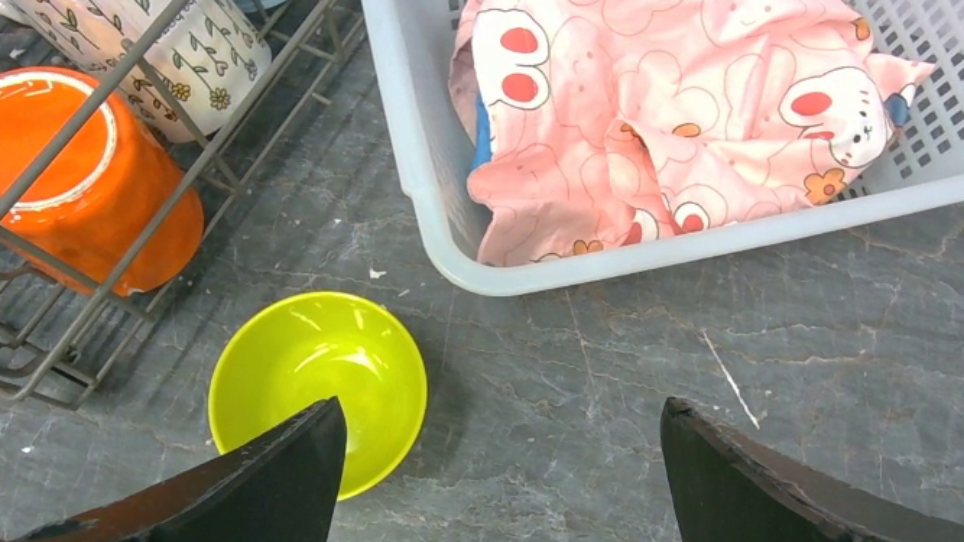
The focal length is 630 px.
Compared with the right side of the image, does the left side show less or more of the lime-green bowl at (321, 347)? More.
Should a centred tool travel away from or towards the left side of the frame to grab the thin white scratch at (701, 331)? Away from.
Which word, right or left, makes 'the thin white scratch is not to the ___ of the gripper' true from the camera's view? Left.
